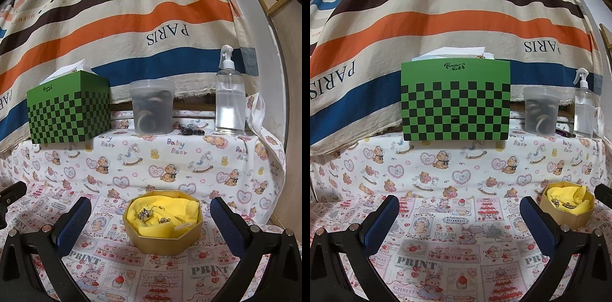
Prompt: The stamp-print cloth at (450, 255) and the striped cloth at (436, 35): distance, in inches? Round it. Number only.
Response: 17

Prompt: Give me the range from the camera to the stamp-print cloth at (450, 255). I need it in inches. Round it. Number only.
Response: 6

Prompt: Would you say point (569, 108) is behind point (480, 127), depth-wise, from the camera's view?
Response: Yes.

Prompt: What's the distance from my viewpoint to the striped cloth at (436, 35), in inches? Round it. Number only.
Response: 10

